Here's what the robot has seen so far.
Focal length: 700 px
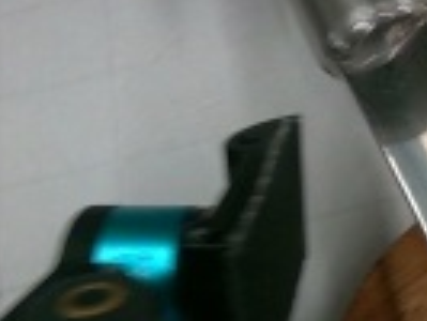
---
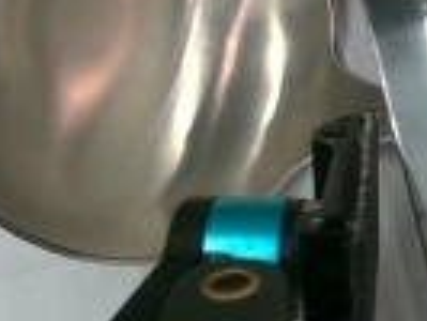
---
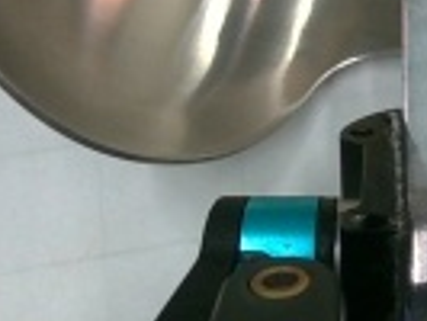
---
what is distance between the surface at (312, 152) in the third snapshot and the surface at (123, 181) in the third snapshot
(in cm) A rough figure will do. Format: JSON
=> {"answer_cm": 3}
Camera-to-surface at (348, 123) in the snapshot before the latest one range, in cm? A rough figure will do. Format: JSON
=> {"answer_cm": 9}
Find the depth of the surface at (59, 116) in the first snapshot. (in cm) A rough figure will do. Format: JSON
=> {"answer_cm": 15}
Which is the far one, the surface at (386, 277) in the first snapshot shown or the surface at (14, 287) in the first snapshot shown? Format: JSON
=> {"answer": "surface at (14, 287) in the first snapshot shown"}
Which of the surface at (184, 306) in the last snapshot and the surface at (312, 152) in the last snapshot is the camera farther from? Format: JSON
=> {"answer": "surface at (312, 152) in the last snapshot"}
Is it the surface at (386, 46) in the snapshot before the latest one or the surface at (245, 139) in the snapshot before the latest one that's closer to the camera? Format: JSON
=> {"answer": "surface at (386, 46) in the snapshot before the latest one"}
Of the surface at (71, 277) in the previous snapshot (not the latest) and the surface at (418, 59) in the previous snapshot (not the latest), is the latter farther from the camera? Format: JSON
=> {"answer": false}
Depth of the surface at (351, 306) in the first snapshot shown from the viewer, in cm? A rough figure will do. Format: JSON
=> {"answer_cm": 11}
